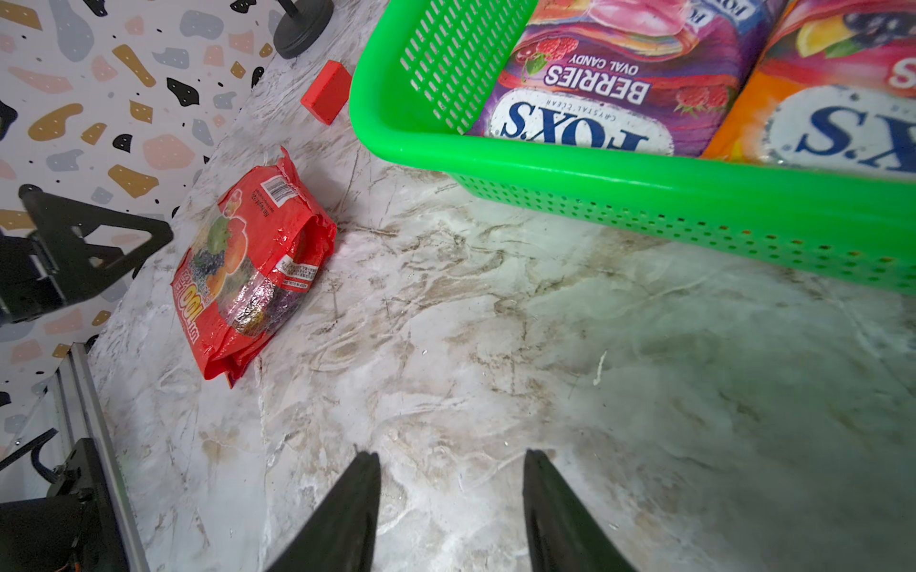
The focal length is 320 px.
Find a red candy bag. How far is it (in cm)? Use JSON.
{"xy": [259, 251], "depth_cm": 26.8}
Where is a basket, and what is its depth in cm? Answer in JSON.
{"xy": [825, 223], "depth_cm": 7.9}
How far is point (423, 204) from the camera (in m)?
0.27
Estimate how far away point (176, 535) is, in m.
0.27
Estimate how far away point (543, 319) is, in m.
0.20
